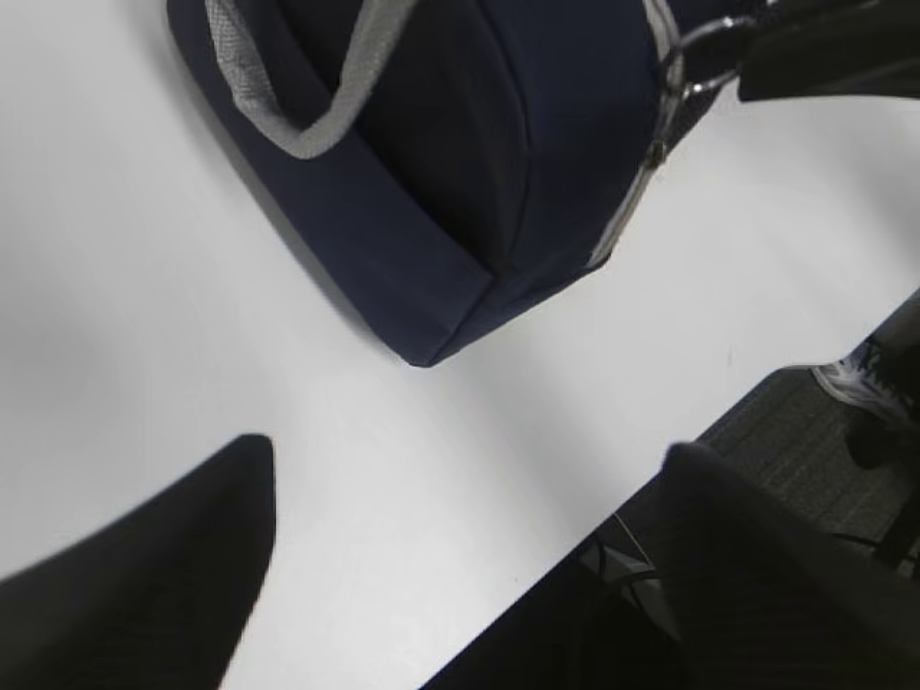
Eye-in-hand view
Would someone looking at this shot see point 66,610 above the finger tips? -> no
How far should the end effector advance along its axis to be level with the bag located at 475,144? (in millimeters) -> 119 mm
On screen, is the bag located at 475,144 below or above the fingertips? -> above
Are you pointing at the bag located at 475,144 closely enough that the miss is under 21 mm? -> no
